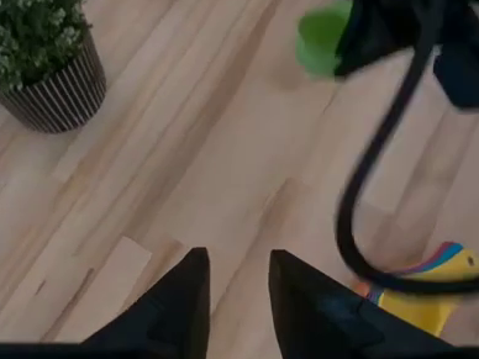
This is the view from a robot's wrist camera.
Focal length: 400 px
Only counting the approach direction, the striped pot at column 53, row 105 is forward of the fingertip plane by 35 centimeters.
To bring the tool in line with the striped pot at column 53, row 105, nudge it left.
